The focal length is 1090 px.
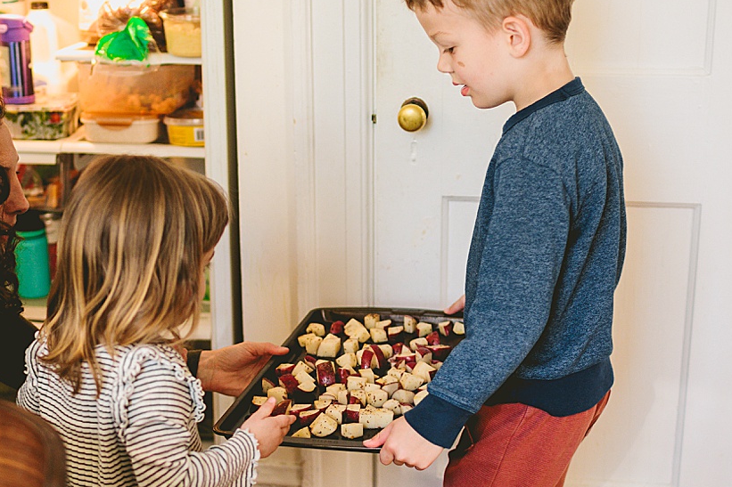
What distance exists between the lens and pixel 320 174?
2.04 meters

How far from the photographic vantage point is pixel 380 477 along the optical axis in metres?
2.19

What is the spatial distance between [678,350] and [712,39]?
1.83ft

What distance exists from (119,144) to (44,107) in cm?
22

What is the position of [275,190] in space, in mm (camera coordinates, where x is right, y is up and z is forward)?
(-171, 102, 2075)

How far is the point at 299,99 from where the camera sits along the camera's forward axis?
2003 millimetres

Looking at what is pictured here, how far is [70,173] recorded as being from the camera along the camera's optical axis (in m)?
2.55

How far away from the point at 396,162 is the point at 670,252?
51cm

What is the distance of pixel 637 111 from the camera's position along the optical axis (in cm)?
194

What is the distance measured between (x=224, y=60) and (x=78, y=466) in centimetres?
97

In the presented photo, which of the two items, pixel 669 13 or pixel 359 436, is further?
pixel 669 13

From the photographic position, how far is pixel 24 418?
0.92 metres

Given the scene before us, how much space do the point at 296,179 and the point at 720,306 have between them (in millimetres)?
795

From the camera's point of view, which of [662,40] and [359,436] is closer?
[359,436]

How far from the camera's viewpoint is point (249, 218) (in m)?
2.10

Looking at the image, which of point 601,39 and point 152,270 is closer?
point 152,270

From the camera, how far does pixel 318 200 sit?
2.06 meters

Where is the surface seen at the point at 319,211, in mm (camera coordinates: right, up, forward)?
(-88, 60, 2062)

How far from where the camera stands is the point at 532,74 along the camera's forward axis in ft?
4.94

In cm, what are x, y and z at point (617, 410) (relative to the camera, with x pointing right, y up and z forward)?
(47, -31, 210)

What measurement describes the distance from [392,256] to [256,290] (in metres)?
0.28
